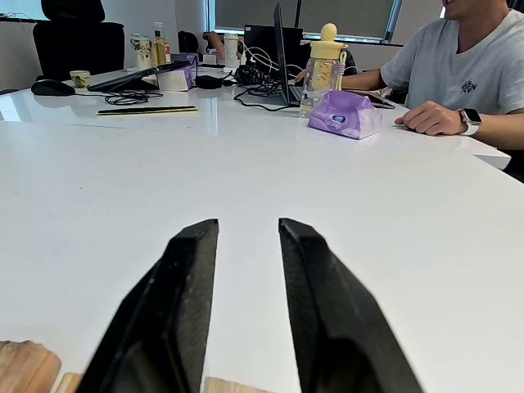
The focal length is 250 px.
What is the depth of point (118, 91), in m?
0.722
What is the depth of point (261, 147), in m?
0.430
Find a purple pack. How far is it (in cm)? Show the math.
Position in the image: (345, 114)
Endpoints: (316, 106), (380, 123)
Size in pixels = √((380 − 316)² + (123 − 106)²) = 66 px
Real size ≈ 13.7 cm
Distance = focal length × real size / size in pixels = 250 × 13.7 / 66 = 51.9 cm
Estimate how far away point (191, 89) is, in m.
0.824
